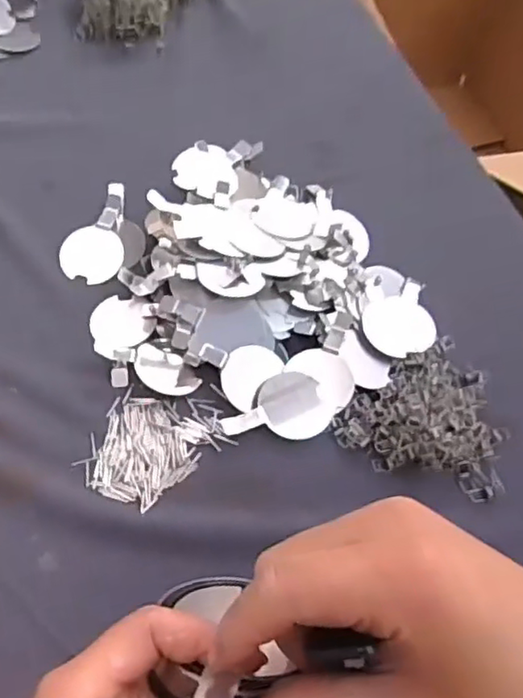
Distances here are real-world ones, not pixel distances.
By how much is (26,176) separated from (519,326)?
49.7 cm

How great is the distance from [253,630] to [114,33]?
2.355 feet

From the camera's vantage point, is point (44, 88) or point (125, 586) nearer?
point (125, 586)

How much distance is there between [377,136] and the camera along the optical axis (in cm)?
81.0

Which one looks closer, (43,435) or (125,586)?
(125,586)

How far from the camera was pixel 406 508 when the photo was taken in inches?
8.21

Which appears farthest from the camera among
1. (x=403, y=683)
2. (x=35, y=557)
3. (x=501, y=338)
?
(x=501, y=338)

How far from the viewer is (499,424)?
26.74 inches

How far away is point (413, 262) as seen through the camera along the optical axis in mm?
787

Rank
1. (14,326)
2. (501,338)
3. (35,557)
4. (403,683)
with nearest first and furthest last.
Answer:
(403,683), (35,557), (14,326), (501,338)

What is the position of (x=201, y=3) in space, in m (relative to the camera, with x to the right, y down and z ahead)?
(-0.075, -0.393, 0.790)

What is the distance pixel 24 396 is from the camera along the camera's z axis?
482mm

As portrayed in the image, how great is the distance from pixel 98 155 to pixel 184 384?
29.6cm

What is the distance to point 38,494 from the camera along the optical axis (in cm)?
43.9

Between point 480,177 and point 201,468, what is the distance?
1.406 ft

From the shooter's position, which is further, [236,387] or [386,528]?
[236,387]

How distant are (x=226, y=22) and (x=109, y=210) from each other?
330 millimetres

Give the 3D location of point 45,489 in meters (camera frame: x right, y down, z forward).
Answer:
(-0.158, 0.104, 0.442)

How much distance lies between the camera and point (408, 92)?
2.526ft

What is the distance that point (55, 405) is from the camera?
0.482 m

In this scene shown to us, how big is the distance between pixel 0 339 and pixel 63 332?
2.05 inches

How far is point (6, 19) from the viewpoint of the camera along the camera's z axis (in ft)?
2.379

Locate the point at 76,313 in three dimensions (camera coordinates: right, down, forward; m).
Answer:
(-0.158, -0.028, 0.535)
